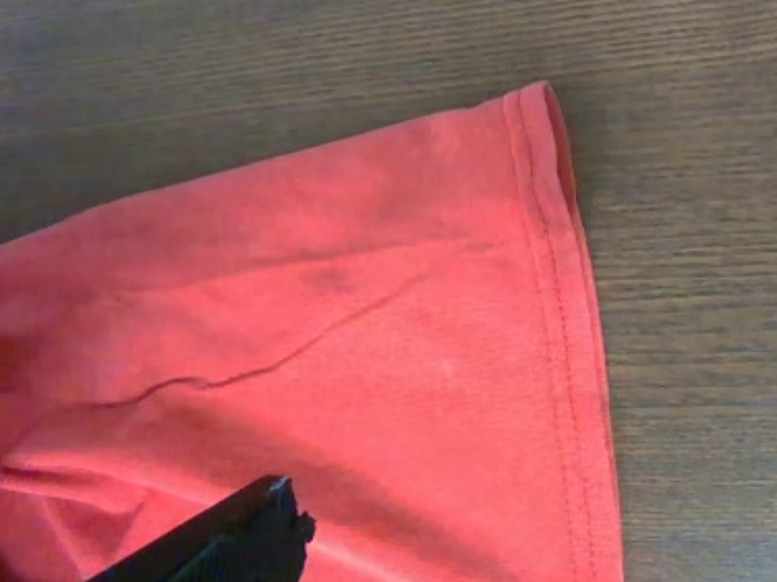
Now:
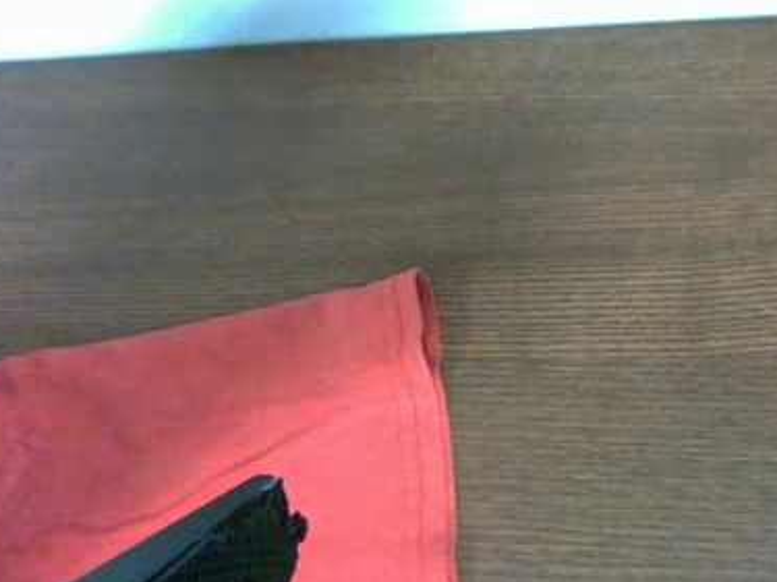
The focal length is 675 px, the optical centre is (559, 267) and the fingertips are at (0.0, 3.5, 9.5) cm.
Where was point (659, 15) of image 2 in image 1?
out of view
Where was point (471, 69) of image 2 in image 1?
out of view
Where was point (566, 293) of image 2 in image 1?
[583, 7]
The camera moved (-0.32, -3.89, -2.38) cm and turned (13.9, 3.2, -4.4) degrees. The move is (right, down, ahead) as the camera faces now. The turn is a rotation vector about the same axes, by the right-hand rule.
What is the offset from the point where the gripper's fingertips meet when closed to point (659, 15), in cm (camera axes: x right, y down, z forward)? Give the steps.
In image 1: out of view, so can't triangulate
Depth ≈ 29.4 cm
Right of the camera = (x - centre x) · depth / focal length = (659 - 559) · 29.4 / 675 = 4.4 cm
Down from the camera = (y - centre y) · depth / focal length = (15 - 267) · 29.4 / 675 = -11.0 cm
Offset = (right, down, depth) - fingertips = (4.4, -11.0, 29.4) - (0.0, 3.5, 9.5) = (4.4, -14.5, 19.9) cm
If I closed now, would that point be between the fingertips? no
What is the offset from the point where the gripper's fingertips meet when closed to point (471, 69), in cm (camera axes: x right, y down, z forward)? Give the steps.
In image 1: out of view, so can't triangulate
Depth ≈ 29.8 cm
Right of the camera = (x - centre x) · depth / focal length = (471 - 559) · 29.8 / 675 = -3.9 cm
Down from the camera = (y - centre y) · depth / focal length = (69 - 267) · 29.8 / 675 = -8.7 cm
Offset = (right, down, depth) - fingertips = (-3.9, -8.7, 29.8) - (0.0, 3.5, 9.5) = (-3.9, -12.2, 20.3) cm
If I closed now, would that point be between the fingertips? no
